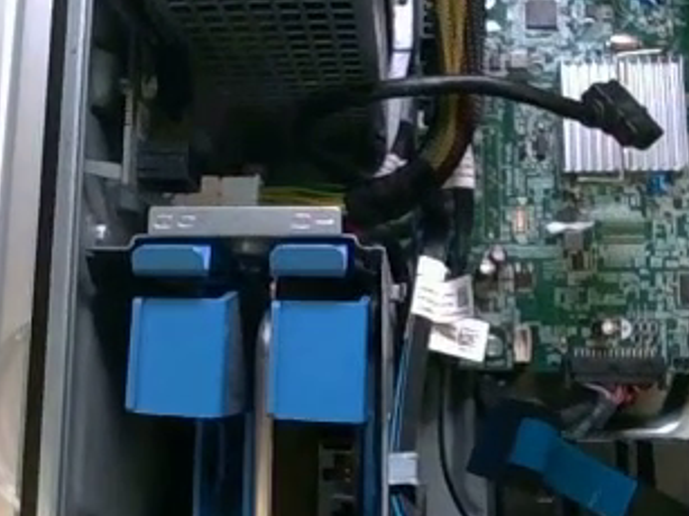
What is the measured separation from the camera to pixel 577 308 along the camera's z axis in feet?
1.09

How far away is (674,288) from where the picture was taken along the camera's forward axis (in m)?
0.33

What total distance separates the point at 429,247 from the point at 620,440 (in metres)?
0.08

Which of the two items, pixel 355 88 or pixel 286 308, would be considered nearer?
pixel 286 308

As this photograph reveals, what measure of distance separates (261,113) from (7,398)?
17.5 centimetres

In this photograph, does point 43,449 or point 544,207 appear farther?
point 544,207

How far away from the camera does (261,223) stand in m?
0.20

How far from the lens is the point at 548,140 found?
341 millimetres

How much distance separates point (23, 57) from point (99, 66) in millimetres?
202

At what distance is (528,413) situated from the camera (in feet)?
0.48

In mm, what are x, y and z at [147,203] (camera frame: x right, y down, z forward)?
(-52, -14, 228)

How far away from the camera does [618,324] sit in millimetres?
328

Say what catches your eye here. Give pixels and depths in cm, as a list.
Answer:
- disk (322, 348): 19.7 cm
- green motherboard (638, 234): 33.4 cm

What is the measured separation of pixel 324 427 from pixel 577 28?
21.7cm

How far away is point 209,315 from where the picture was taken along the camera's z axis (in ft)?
0.65

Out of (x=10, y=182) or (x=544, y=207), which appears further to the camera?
(x=10, y=182)

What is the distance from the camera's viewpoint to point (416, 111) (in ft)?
1.11

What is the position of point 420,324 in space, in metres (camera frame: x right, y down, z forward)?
(0.023, 0.020, 0.273)
